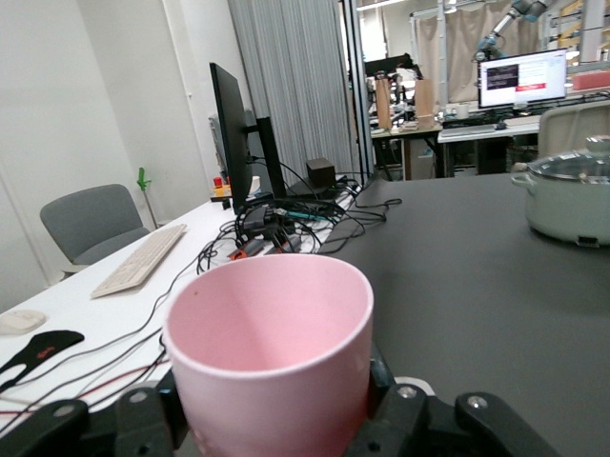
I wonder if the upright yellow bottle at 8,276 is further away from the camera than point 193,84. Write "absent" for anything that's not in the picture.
absent
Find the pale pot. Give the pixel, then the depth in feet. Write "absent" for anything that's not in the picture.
572,195, 2 feet
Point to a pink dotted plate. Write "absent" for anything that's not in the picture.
absent
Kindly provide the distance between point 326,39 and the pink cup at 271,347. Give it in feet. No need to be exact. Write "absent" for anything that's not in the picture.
It's about 8 feet.
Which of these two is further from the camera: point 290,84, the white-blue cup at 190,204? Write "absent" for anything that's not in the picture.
absent
